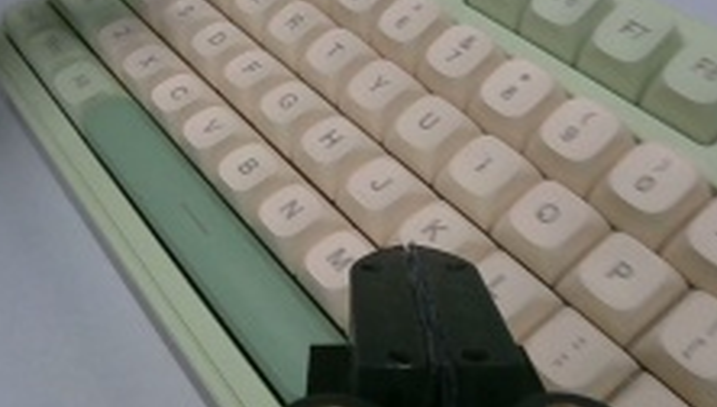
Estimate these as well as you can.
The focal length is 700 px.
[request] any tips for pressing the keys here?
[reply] tap lightly, one key at a time
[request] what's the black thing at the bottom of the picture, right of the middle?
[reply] it looks like the robot's own gripper.
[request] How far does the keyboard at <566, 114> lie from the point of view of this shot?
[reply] approximately 15.6 centimeters
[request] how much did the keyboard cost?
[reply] i can't tell its price from a photo.
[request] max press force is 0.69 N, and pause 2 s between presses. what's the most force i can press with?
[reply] 0.69 N
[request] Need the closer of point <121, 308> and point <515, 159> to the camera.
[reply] point <515, 159>
